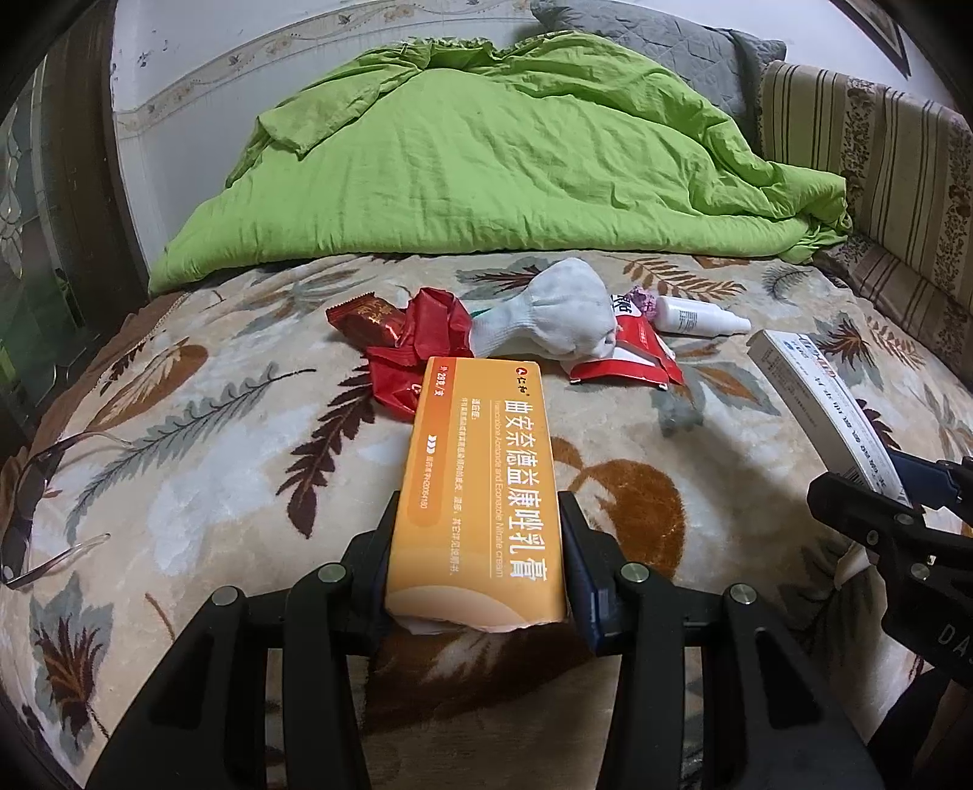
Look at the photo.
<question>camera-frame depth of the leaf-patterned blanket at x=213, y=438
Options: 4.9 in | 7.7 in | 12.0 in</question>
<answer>7.7 in</answer>
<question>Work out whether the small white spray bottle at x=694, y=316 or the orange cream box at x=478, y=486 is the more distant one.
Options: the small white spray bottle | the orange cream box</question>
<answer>the small white spray bottle</answer>
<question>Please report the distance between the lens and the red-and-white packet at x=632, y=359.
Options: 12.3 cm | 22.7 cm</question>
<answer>22.7 cm</answer>
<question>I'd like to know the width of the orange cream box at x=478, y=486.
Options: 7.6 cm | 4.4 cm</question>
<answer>4.4 cm</answer>
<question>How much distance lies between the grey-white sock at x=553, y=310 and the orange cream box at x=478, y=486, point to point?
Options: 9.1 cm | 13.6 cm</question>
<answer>13.6 cm</answer>
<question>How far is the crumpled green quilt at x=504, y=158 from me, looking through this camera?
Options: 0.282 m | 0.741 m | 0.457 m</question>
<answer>0.457 m</answer>
